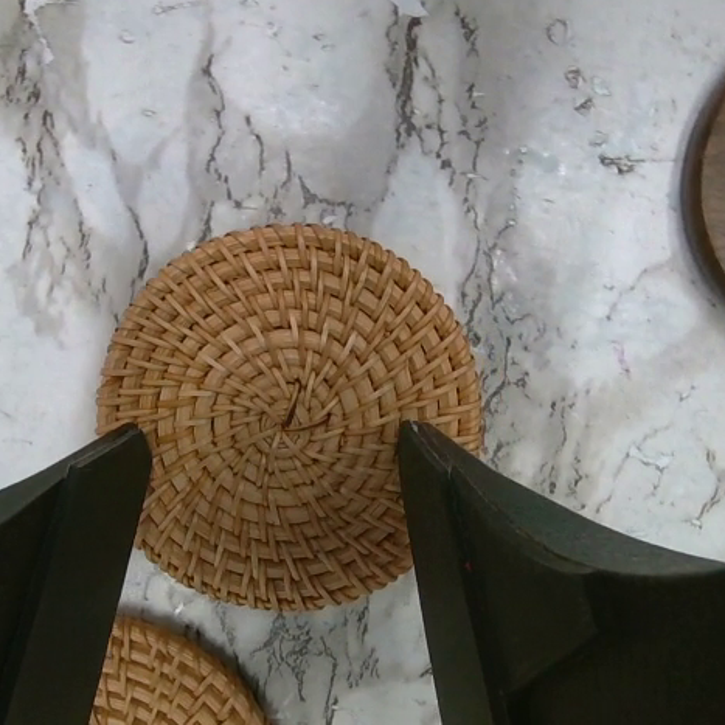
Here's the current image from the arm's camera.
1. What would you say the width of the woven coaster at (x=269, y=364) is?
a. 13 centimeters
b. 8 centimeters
b.
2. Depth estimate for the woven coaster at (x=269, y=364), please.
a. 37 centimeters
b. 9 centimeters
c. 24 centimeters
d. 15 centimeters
d.
